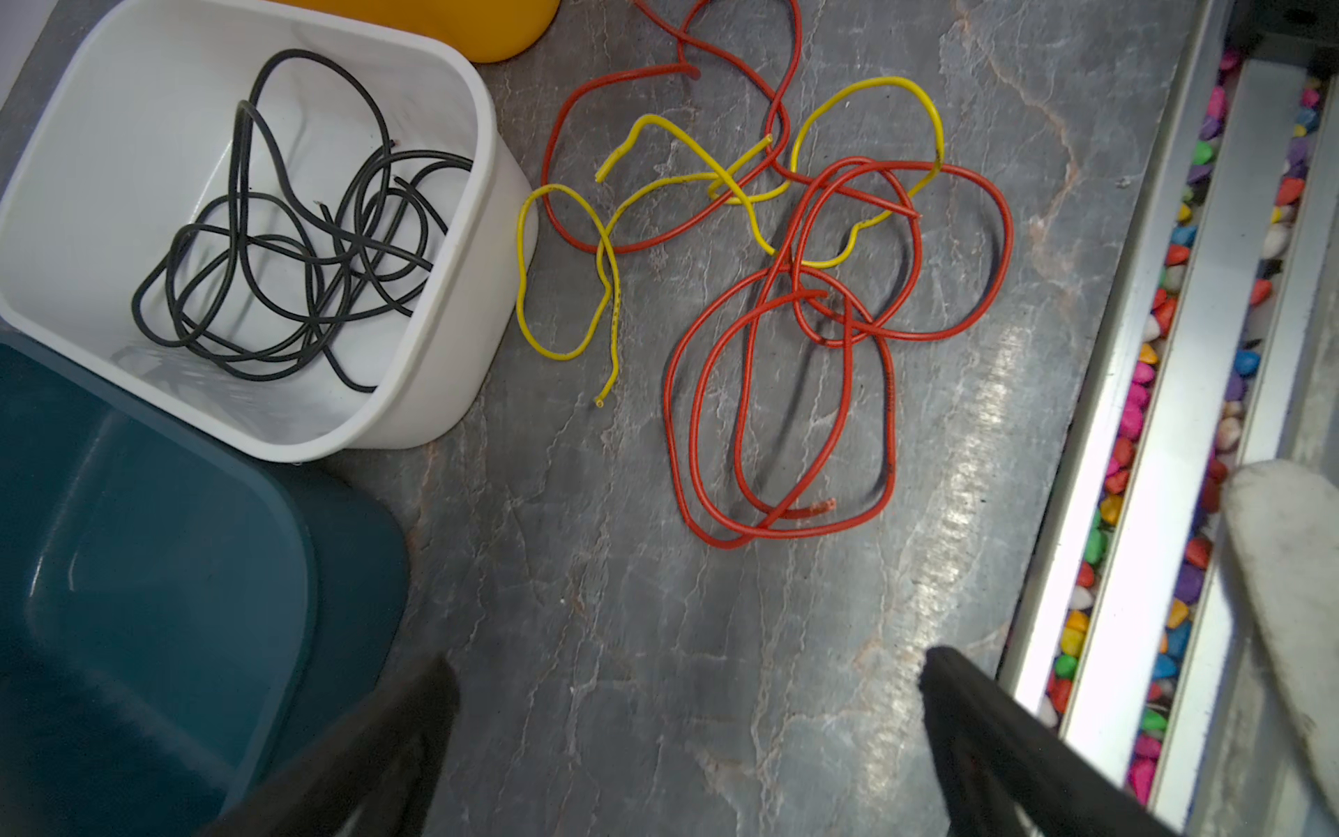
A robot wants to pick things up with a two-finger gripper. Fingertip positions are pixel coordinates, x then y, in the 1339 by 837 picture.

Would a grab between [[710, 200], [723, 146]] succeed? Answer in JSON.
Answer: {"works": false, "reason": "slips"}

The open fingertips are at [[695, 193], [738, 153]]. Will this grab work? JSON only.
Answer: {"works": true}

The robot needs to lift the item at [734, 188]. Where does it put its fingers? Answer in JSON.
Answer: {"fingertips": [[692, 188], [733, 150]]}

